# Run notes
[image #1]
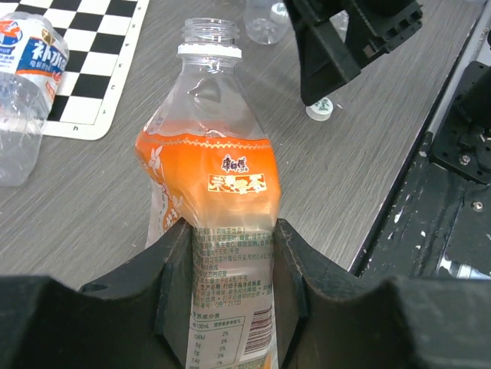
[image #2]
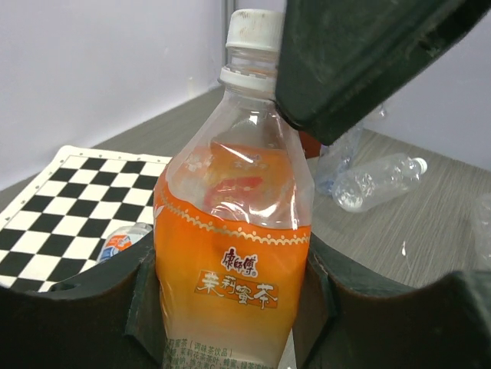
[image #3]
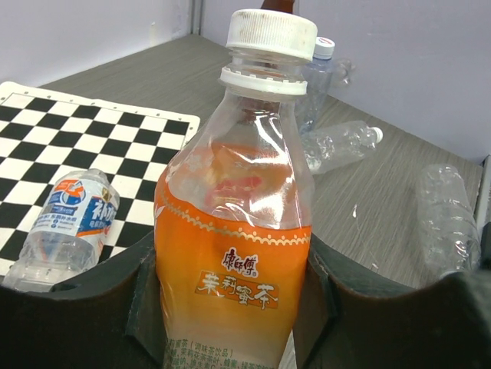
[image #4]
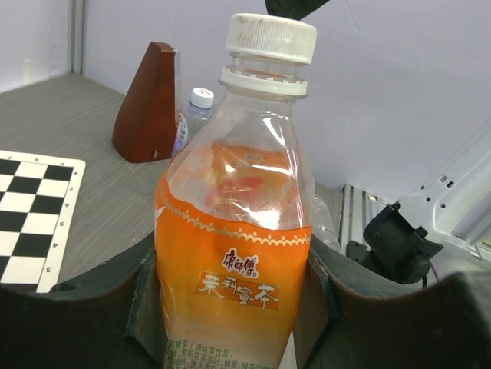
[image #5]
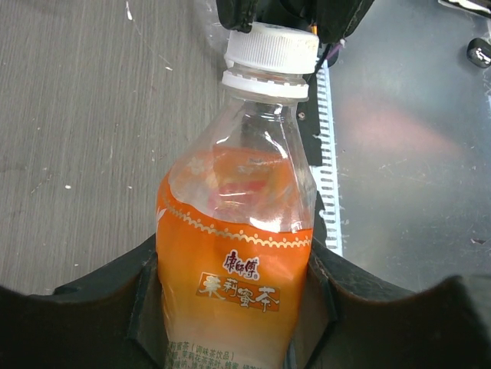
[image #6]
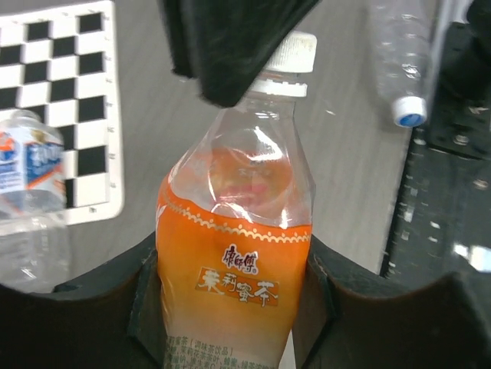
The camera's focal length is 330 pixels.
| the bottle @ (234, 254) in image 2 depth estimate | 9.4 cm |
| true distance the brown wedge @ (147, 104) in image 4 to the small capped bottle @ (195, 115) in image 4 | 12.3 cm |
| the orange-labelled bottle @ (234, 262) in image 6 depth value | 9.1 cm |
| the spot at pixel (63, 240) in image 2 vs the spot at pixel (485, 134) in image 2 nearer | The spot at pixel (63, 240) in image 2 |
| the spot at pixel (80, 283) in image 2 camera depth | 7.7 cm |
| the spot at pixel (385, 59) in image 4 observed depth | 63.2 cm |
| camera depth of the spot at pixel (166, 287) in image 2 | 10.1 cm |
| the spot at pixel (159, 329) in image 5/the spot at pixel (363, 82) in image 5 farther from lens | The spot at pixel (363, 82) in image 5 |
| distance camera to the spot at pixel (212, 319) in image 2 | 10.1 cm |
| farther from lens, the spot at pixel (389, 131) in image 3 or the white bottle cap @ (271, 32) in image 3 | The spot at pixel (389, 131) in image 3 |
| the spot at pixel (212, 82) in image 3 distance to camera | 67.8 cm |
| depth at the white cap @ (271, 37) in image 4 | 9.9 cm |
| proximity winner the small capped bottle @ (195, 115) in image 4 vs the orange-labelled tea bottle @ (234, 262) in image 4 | The orange-labelled tea bottle |
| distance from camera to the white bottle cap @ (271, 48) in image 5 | 9.9 cm |
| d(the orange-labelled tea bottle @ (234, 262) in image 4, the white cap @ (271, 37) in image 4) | 6.6 cm |
